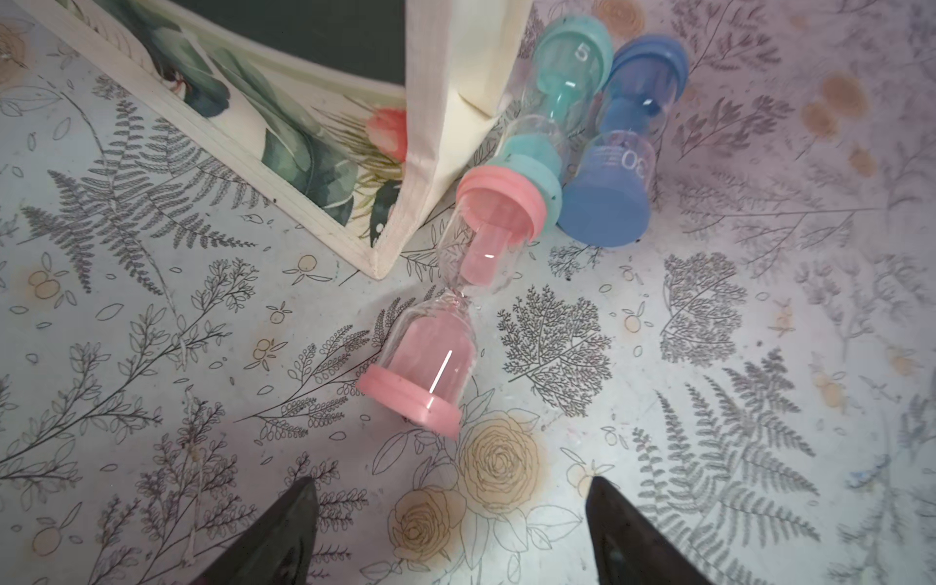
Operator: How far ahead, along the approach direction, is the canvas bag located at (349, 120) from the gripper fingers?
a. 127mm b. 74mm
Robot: b. 74mm
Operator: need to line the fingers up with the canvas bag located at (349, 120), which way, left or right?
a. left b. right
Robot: a. left
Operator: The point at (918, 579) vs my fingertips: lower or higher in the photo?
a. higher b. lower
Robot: b. lower
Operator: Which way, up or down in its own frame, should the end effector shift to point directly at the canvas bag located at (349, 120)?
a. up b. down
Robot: a. up
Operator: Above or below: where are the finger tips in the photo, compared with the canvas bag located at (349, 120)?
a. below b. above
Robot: a. below
